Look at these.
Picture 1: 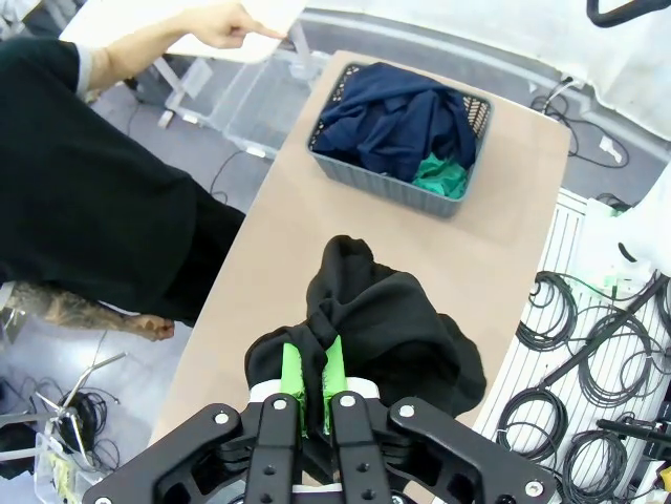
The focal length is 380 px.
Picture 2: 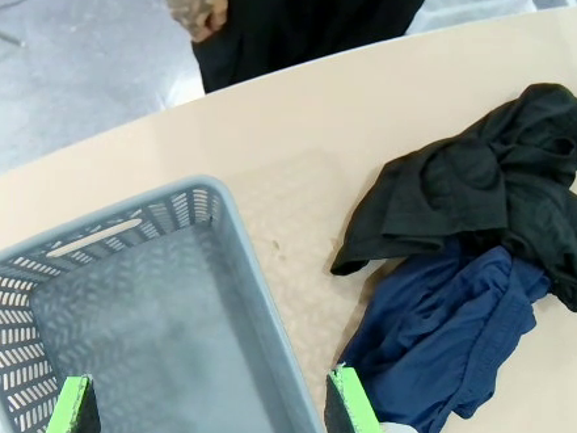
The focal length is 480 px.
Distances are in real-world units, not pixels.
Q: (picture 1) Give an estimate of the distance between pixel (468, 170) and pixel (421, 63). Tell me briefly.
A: 1454 millimetres
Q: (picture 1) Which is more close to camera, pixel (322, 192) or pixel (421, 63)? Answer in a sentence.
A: Pixel (322, 192) is closest.
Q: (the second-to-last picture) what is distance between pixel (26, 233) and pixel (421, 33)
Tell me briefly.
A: Looks like 2023 millimetres.
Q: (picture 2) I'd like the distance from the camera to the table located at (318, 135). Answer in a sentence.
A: It's 487 millimetres away.
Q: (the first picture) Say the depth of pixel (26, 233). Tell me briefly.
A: 473 millimetres or so.
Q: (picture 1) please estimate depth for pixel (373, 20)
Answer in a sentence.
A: I'd say 1867 millimetres.
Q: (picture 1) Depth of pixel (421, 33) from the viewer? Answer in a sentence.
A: I'd say 1800 millimetres.
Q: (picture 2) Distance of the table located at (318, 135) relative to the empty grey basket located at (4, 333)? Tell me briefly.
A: Roughly 353 millimetres in a straight line.
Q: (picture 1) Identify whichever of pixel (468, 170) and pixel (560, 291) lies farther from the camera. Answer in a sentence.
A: The farther one is pixel (560, 291).
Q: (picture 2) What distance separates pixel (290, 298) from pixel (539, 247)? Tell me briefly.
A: 242 millimetres or so.
